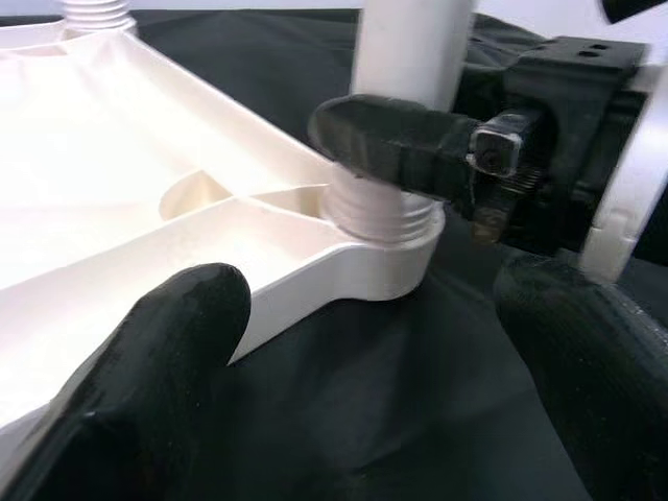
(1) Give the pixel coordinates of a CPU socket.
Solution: I don't see any CPU socket in this image.
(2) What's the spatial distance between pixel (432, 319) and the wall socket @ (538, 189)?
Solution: I can't see the wall socket here.
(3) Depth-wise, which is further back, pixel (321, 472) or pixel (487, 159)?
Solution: pixel (321, 472)
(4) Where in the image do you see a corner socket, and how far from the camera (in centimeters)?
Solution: (381, 224), 15.7 cm
